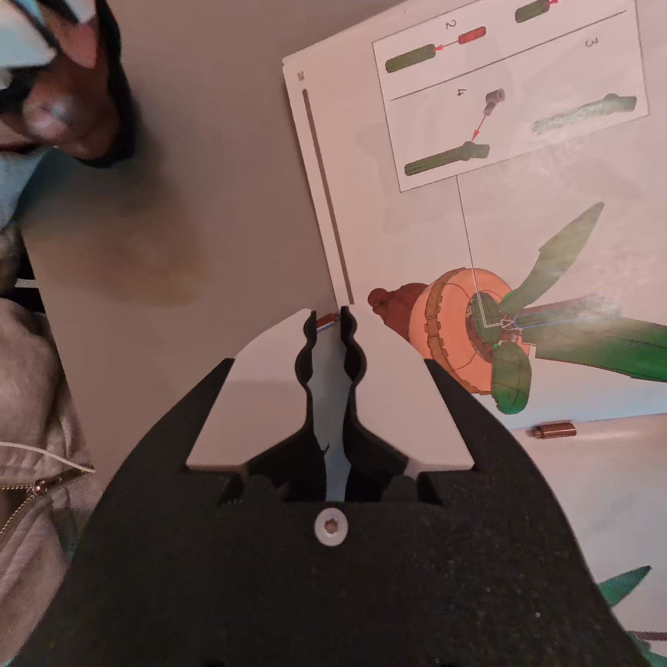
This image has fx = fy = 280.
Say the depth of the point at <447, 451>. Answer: Close to 6.6 cm.
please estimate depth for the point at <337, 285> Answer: Roughly 14.4 cm from the viewpoint.
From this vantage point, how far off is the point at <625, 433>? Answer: The depth is 12.5 cm.
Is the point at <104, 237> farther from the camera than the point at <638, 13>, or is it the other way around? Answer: The farther one is the point at <104, 237>.
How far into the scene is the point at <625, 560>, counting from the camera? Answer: Approximately 13.1 cm.
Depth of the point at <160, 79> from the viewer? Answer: It's about 15.1 cm away.
